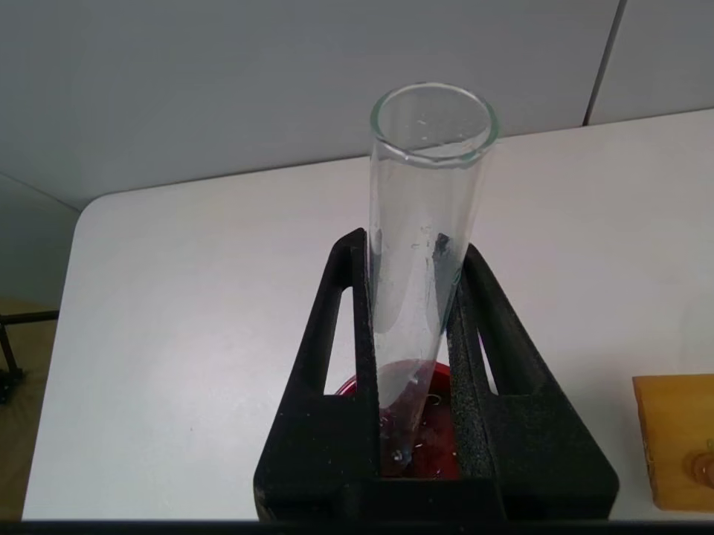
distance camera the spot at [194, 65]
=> Around 25.0 cm.
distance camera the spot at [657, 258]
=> Around 27.1 cm.
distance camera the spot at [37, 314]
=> Around 113.4 cm.
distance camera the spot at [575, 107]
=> Around 28.6 cm.
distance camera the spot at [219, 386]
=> Around 32.0 cm.
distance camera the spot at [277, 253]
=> Around 33.8 cm.
